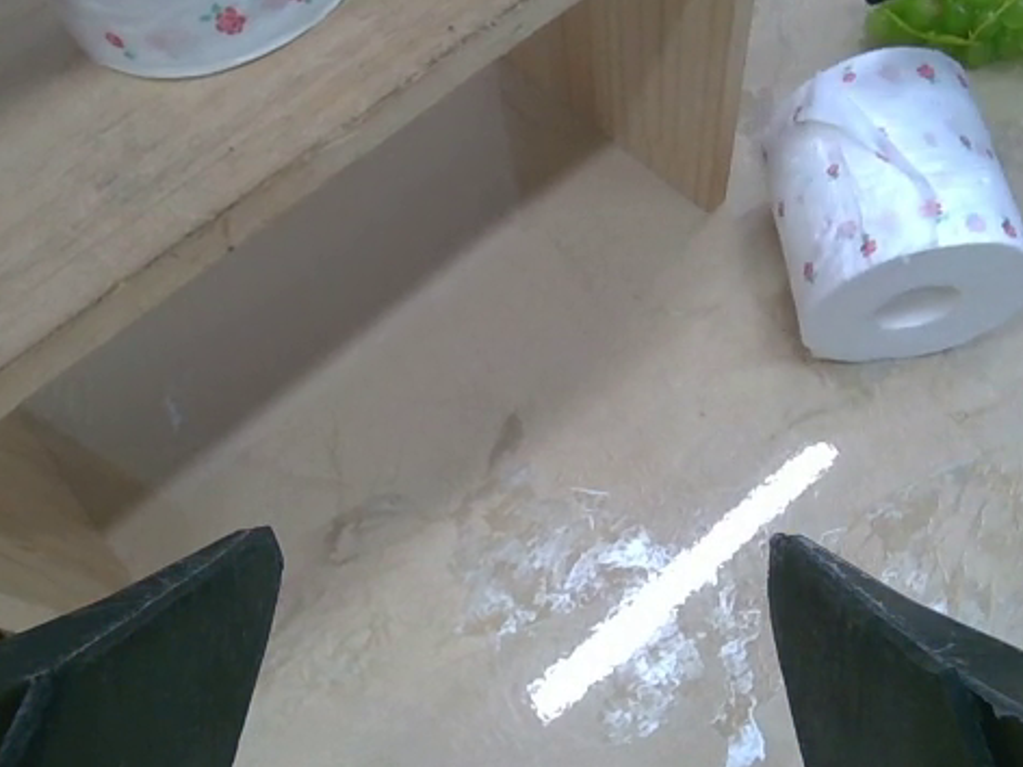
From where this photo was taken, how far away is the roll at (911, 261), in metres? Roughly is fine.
Estimated at 0.37 m.
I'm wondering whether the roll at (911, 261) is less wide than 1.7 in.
no
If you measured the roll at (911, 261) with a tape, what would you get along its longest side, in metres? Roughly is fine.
I'd say 0.15 m.
